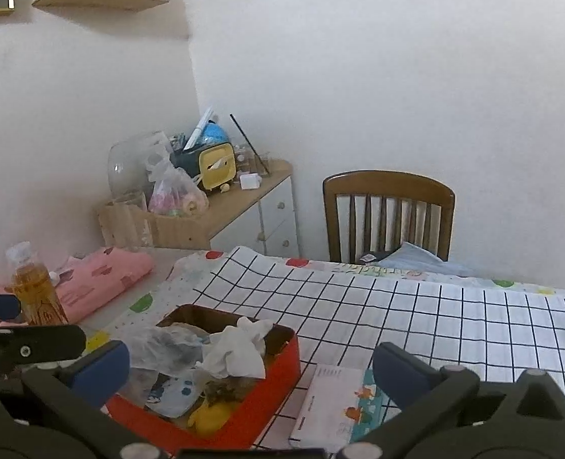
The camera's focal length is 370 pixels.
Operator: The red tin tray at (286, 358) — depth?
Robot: 40.8 centimeters
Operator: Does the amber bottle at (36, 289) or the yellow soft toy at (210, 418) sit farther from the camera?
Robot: the amber bottle
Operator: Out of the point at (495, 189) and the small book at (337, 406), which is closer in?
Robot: the small book at (337, 406)
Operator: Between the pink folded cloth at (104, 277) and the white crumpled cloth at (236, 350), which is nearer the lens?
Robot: the white crumpled cloth
